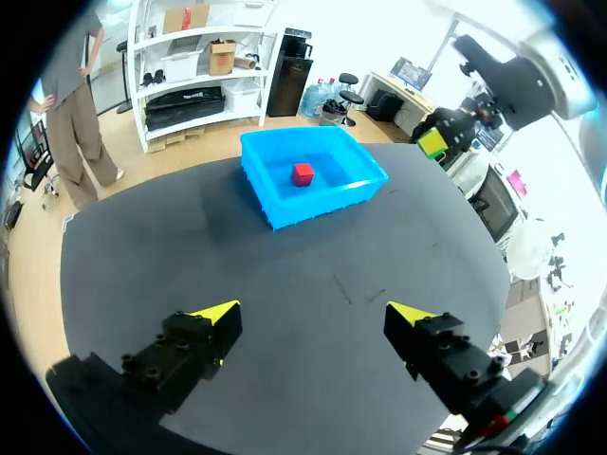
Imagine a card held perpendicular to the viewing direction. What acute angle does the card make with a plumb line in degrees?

55

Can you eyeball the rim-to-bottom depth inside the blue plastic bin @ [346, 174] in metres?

0.068

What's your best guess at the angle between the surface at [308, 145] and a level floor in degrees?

85

